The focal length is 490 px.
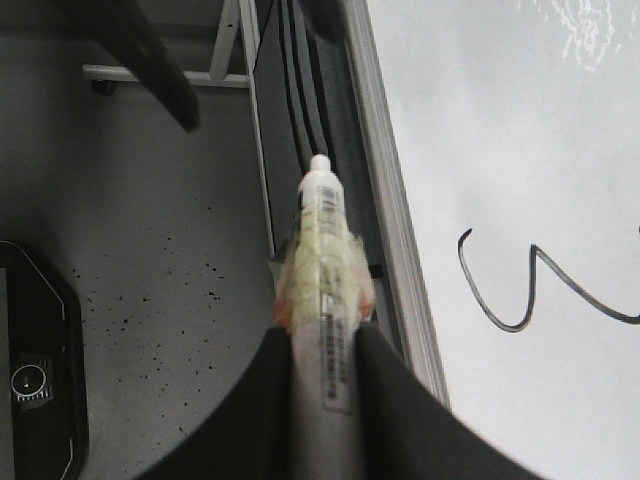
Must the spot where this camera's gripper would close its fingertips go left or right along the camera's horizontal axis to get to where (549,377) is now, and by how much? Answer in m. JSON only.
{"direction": "right", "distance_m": 0.118}

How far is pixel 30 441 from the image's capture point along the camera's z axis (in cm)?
78.3

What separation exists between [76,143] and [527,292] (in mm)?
1078

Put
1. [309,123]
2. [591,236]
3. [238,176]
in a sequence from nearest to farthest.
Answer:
[591,236] < [309,123] < [238,176]

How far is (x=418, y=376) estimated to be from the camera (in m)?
0.302

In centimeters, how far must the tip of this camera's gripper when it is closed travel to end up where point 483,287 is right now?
19.4

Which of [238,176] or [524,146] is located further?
[238,176]

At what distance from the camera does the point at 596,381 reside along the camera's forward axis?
0.248 meters

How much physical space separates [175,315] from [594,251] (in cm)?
94.1

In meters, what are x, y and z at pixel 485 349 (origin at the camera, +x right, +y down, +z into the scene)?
(0.093, 0.069, 0.283)

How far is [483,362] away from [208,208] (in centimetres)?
94.5

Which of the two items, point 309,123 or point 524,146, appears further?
point 309,123

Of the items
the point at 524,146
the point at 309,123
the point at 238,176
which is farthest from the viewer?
the point at 238,176

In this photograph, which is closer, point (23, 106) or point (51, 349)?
point (51, 349)

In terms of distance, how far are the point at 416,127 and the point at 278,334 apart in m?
0.245

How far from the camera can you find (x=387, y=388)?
85mm

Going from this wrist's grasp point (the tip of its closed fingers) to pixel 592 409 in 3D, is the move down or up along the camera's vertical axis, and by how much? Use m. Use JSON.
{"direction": "down", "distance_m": 0.058}

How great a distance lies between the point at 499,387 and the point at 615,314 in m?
0.072

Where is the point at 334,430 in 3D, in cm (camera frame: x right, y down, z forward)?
(0.2, 3.4, 8.4)

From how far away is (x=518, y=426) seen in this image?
0.268 metres

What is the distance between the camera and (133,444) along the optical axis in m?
0.966

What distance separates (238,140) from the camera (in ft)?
3.978

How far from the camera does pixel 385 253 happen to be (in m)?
0.333

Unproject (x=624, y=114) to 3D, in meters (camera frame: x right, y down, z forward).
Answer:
(0.155, -0.059, 0.255)

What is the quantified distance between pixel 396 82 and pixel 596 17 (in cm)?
12.1

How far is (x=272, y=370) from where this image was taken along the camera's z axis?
91 mm

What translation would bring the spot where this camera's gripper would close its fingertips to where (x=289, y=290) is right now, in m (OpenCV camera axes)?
(-0.009, -0.017, 0.001)
